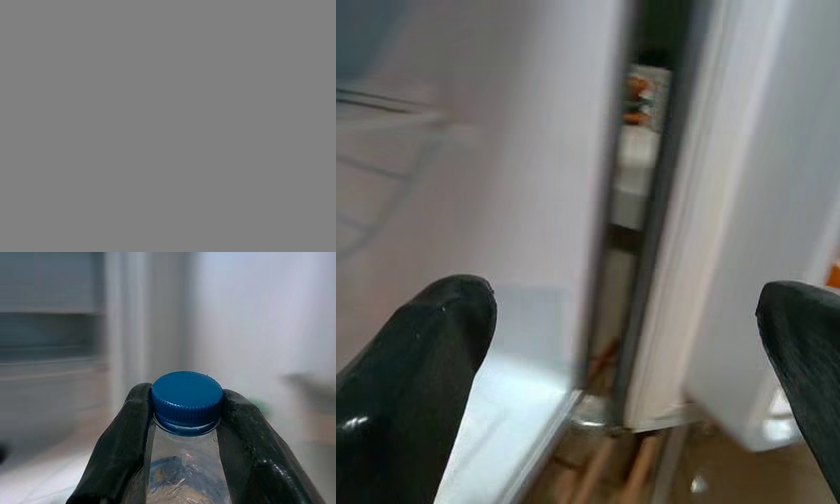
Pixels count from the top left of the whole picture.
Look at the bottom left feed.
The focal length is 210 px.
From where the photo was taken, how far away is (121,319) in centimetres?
28.7

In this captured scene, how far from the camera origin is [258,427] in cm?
6.5

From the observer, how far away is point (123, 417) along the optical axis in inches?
2.69

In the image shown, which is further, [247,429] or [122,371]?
[122,371]

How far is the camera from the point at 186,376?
9.4 cm

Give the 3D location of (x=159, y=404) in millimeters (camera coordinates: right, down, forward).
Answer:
(-3, 11, 79)

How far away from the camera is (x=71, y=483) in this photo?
0.35 m

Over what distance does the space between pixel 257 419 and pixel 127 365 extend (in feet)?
0.82

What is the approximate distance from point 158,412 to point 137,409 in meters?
0.01

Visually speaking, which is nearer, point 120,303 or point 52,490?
point 120,303

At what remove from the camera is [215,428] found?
8.2cm

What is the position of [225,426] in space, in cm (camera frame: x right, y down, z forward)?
(2.1, 1.8, 7.8)

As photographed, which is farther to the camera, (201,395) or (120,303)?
(120,303)

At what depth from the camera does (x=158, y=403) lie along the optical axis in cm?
8.0

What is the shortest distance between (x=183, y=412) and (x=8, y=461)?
497mm

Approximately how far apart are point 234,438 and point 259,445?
0.033ft

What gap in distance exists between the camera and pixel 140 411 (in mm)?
71
